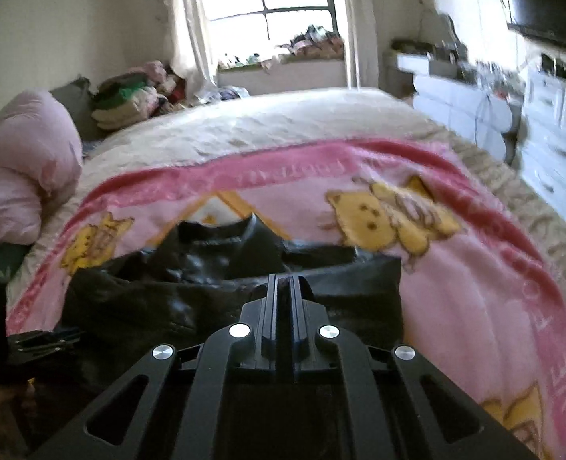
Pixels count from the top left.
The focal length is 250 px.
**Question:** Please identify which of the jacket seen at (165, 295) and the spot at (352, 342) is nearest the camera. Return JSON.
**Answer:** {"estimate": "spot at (352, 342)"}

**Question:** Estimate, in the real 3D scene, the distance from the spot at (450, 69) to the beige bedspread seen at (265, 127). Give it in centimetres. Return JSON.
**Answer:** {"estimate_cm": 175.5}

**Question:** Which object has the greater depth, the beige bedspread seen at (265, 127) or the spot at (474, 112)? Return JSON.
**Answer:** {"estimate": "spot at (474, 112)"}

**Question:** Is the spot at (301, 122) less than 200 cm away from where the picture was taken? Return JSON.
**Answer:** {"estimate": true}

